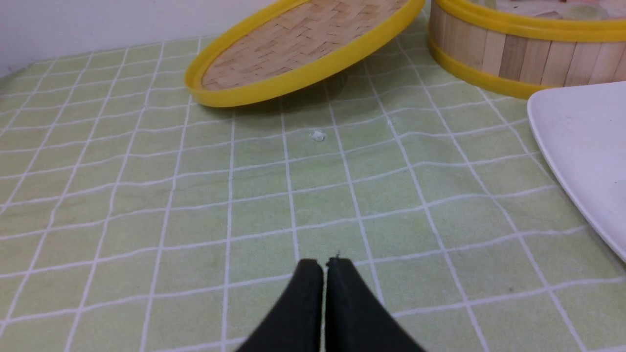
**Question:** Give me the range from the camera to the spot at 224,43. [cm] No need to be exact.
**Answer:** roughly 53 cm

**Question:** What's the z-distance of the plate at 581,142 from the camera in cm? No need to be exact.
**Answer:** roughly 34 cm

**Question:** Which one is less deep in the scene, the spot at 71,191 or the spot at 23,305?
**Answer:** the spot at 23,305

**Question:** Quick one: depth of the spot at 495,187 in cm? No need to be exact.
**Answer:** roughly 32 cm

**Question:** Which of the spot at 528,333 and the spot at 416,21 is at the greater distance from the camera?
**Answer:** the spot at 416,21

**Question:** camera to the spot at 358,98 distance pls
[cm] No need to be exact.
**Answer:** roughly 44 cm

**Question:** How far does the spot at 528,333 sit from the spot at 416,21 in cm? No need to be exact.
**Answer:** roughly 42 cm

